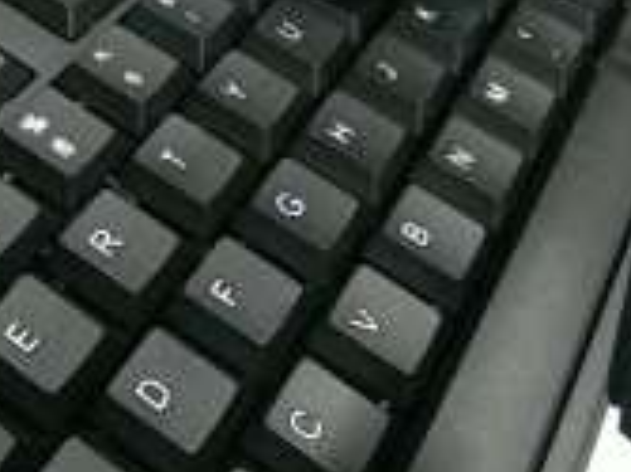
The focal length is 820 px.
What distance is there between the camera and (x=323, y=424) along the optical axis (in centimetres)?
11.5

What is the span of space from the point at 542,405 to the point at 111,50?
8.7cm

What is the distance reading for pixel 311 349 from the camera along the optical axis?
0.399ft

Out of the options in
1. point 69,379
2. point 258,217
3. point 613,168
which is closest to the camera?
point 69,379

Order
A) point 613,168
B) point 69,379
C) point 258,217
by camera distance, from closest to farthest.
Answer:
1. point 69,379
2. point 258,217
3. point 613,168

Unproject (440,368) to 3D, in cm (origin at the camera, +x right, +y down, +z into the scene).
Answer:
(1.8, 2.0, 13.3)

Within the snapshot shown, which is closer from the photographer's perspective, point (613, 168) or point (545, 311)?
point (545, 311)

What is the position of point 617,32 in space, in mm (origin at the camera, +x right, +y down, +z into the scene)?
(60, -42, 181)

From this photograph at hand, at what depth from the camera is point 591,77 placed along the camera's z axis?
0.580 feet

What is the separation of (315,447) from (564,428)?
0.04 m

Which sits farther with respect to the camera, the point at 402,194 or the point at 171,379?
the point at 402,194

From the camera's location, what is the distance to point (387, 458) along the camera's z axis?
12.1 cm

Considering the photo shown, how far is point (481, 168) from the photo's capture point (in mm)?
149

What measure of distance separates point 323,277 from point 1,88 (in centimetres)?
6.0

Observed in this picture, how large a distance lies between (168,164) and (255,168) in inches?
0.60

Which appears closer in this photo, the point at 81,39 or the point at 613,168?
the point at 81,39

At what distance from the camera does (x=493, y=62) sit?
0.16 meters

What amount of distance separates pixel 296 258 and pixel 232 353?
0.02 meters

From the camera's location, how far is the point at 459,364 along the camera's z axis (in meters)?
0.13

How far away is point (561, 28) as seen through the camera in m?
0.17

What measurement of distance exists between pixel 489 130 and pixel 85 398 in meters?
0.09

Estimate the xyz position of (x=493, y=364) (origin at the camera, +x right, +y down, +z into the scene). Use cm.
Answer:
(2.5, 1.9, 13.1)

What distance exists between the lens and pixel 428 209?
0.459 feet
